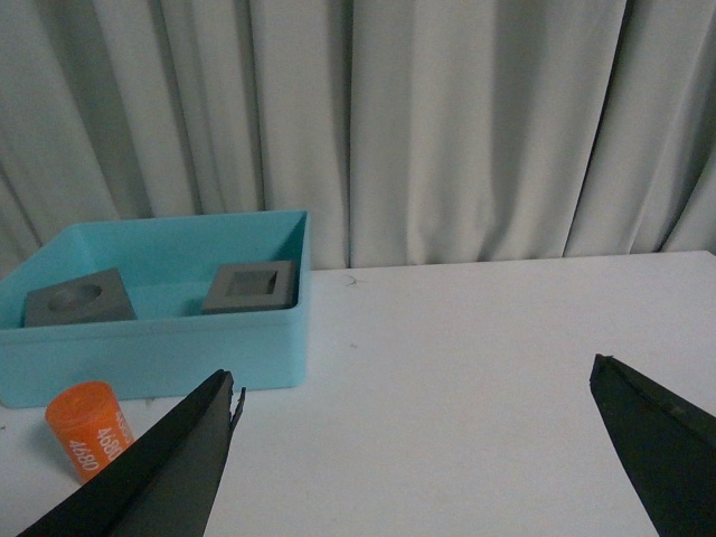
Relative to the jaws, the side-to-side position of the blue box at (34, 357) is 30.7 cm left.
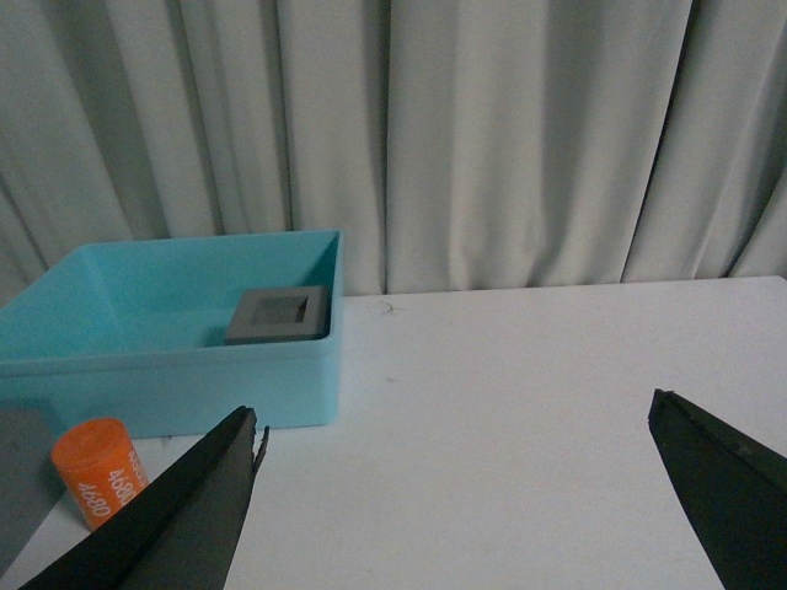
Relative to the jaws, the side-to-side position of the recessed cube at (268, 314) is 13.4 cm left.
